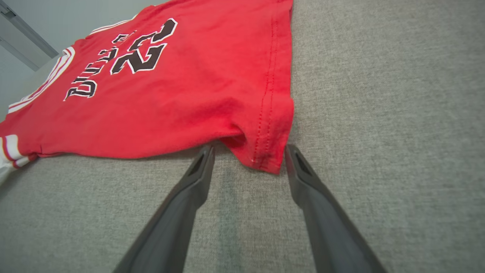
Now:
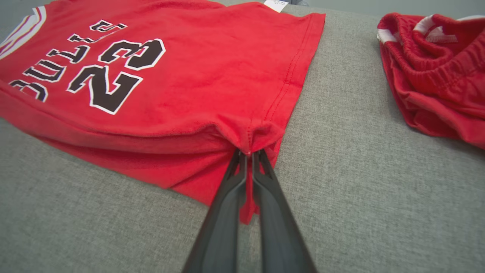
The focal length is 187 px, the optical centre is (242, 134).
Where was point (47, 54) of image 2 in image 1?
[86, 68]
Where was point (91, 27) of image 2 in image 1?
[113, 41]
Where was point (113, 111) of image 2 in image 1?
[152, 68]
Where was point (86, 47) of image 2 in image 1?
[116, 49]
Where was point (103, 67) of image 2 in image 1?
[133, 52]
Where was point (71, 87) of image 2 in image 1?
[113, 71]
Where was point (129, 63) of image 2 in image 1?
[153, 40]
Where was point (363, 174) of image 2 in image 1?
[365, 24]
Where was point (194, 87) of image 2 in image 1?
[208, 31]
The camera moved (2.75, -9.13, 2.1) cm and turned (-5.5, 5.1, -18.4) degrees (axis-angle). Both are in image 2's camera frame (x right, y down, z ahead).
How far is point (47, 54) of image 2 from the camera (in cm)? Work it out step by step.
In image 1: (86, 68)
Lens distortion: too large to triangulate
Estimated depth ≈ 19.5 cm
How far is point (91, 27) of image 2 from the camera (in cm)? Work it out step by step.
In image 1: (113, 41)
Lens distortion: too large to triangulate
Estimated depth ≈ 21.9 cm
